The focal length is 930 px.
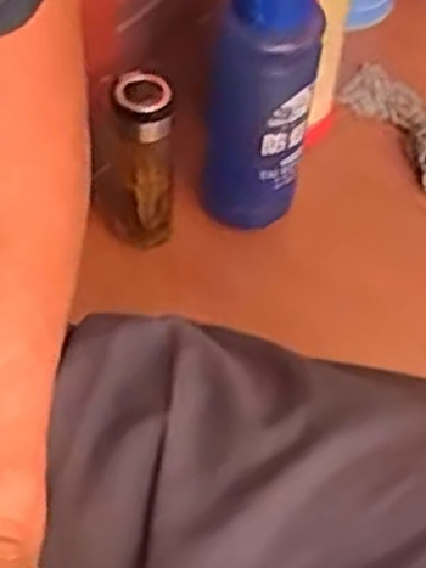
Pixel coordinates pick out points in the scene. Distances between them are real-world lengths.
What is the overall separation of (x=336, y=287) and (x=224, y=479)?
74.5 centimetres

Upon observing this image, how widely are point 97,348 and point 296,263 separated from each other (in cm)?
73.6

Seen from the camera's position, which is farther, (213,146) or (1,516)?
(213,146)

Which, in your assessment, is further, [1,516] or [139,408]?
[139,408]

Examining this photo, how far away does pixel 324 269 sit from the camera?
111.0 centimetres

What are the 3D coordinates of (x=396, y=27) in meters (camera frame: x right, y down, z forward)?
(0.275, -0.383, 1.436)

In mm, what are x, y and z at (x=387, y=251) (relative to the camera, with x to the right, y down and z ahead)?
(202, -37, 1080)

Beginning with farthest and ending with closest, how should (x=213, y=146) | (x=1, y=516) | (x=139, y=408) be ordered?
1. (x=213, y=146)
2. (x=139, y=408)
3. (x=1, y=516)

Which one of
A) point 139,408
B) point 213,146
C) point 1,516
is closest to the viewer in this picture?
point 1,516

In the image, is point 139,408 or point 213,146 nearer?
point 139,408

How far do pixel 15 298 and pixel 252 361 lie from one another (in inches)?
4.44

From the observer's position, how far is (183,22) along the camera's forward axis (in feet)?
3.76

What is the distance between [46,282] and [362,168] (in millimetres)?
818

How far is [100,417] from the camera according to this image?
15.18 inches

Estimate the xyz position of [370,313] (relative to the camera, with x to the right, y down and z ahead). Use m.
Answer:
(0.183, 0.035, 1.077)

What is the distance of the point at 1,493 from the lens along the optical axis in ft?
0.99

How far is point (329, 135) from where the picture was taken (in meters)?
1.14

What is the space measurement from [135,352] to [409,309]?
2.316 feet

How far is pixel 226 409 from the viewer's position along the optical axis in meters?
0.39

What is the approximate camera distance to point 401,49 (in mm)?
1433

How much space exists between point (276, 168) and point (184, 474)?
0.61 meters

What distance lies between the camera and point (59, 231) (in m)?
0.36

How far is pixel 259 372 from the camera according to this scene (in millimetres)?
395
